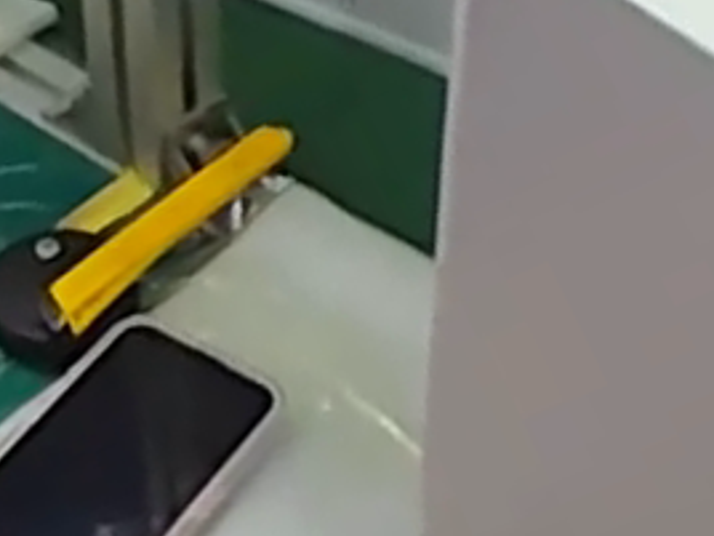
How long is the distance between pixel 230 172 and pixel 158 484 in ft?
0.515

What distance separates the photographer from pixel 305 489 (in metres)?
0.596

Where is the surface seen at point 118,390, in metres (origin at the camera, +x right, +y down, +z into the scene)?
(-0.088, 0.046, 0.621)

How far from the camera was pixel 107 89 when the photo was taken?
716mm

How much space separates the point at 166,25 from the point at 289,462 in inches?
7.60

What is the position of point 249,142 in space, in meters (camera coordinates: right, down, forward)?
(-0.045, -0.052, 0.703)

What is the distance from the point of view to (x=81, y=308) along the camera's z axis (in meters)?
0.639

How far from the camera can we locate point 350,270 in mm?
662

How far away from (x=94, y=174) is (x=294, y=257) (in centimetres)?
10.6

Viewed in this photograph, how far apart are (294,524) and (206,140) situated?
186mm

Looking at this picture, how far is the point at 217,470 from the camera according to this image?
59.5 cm

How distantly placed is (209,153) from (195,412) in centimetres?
13.4

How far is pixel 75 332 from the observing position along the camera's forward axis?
2.093 feet

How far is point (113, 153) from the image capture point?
0.724 metres

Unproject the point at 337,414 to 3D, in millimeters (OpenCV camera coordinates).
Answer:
(-8, 53, 614)

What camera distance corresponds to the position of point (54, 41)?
0.801m

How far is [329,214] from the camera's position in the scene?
678mm
